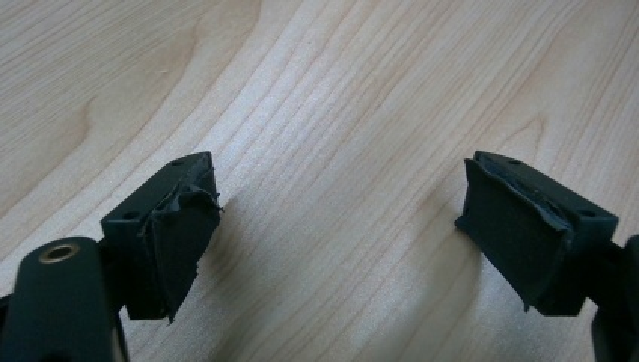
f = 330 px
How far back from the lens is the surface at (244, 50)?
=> It's 12.9 centimeters away.
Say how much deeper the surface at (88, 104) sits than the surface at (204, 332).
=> Approximately 3.1 centimeters.
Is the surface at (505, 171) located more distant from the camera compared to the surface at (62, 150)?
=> nope
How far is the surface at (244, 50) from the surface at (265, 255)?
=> 8.2 centimeters
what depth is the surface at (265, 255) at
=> 9.5 centimeters from the camera.
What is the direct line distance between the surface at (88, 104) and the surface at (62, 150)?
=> 1.9 centimeters
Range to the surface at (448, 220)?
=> Close to 10.0 centimeters.
